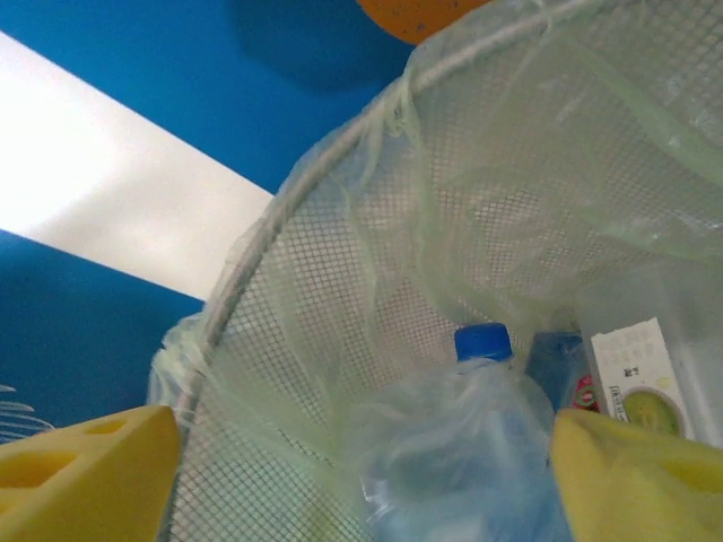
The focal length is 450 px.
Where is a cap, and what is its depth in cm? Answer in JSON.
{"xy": [482, 339], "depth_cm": 24.7}
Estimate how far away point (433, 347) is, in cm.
24.5
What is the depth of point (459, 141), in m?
0.16
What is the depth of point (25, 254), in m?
0.32
